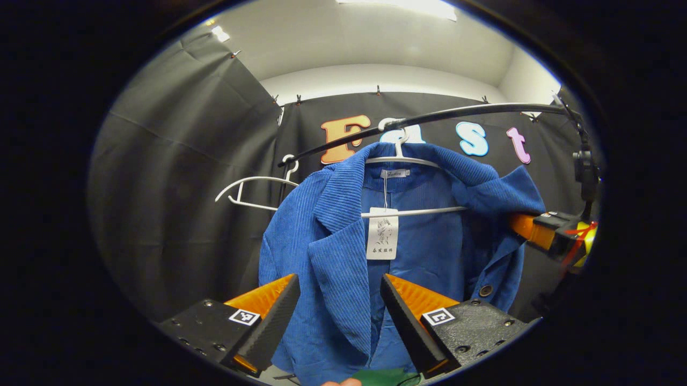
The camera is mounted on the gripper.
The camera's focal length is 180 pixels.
Checking: how far is the spot at pixel [410, 124] from my camera right now?
[A] 0.126 m
[B] 0.264 m

B

how far between the black rail at [429, 117] and the spot at pixel [455, 111]
[A] 0.009 m
[B] 0.016 m
[C] 0.028 m
[D] 0.049 m

D

In three-dimensional space, how far apart are the spot at pixel [205, 222] and the spot at pixel [410, 124]?
[A] 0.729 m
[B] 1.388 m
[C] 0.383 m

A

Say the depth of the spot at pixel [205, 222].
[A] 0.910 m
[B] 0.494 m

B

Which object, the black rail at [429, 117] or the spot at pixel [416, 313], has more distance to the camera?
[A] the black rail at [429, 117]
[B] the spot at pixel [416, 313]

A

Is it the spot at pixel [250, 157] or the spot at pixel [455, 111] that's farther from the camera?
[A] the spot at pixel [250, 157]
[B] the spot at pixel [455, 111]

A

